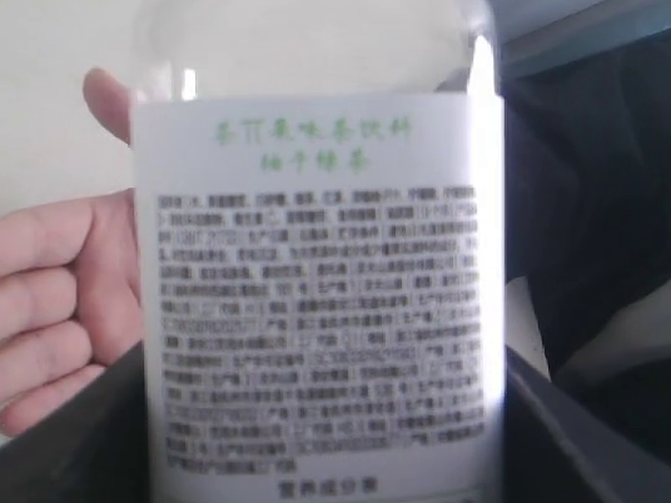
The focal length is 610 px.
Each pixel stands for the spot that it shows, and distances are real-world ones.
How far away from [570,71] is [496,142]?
0.400 meters

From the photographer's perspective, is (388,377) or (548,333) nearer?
(388,377)

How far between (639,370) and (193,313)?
1.841 feet

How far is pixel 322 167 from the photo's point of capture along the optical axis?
3.23 inches

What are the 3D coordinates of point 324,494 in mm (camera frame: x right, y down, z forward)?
(-1, 34, 87)

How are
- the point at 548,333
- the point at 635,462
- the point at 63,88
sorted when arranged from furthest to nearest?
the point at 548,333, the point at 63,88, the point at 635,462

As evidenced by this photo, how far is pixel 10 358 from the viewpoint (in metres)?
0.210

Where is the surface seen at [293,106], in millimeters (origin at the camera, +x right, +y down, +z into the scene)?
(-6, -19, 81)

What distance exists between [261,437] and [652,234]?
46.9 centimetres

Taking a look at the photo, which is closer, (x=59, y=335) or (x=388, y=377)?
(x=388, y=377)

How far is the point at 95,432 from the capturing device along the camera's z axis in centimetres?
8.2

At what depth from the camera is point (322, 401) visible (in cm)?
8.6

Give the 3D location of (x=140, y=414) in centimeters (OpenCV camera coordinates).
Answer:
(-3.0, 2.5, 9.7)

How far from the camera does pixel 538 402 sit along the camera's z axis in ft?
0.308

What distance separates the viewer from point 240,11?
84mm

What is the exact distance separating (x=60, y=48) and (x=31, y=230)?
0.147 m

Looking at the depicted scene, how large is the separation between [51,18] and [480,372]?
312mm

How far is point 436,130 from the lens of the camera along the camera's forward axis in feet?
0.277

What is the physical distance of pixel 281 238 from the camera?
83mm

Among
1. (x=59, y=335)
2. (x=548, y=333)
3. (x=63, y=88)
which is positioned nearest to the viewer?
(x=59, y=335)

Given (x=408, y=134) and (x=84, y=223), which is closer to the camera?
(x=408, y=134)

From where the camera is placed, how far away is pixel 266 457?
0.086 m
